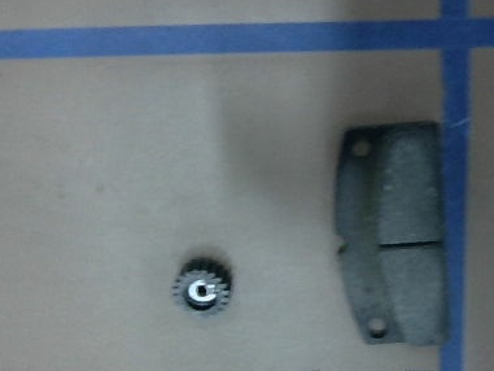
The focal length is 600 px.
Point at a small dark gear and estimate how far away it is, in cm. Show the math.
Pixel: (204, 282)
Endpoints: (180, 274), (229, 298)
Apparent span = sqrt((229 - 180)^2 + (298 - 274)^2) = 55 px
Physical span: about 2.1 cm
Distance from the camera = focal length * physical span / apparent span = 600 * 2.1 / 55 = 22.9 cm
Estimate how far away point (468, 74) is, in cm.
21.5
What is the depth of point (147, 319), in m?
0.24
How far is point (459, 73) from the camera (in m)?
0.21
